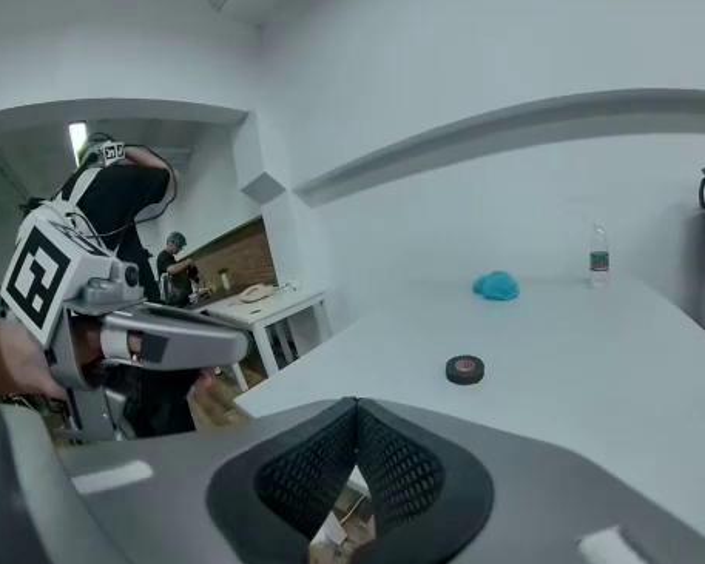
Seen from the camera, point 387,190 lies at a depth of 4.3 ft.
From the lens, the tape @ 463,369 is about 1.3 ft away.
Judging by eye, point 557,358 is 1.2 ft from the camera.
Of point 242,344 and point 425,225, the one sitting further away is point 425,225.
The camera is separated from point 276,227 by 5.8 ft.
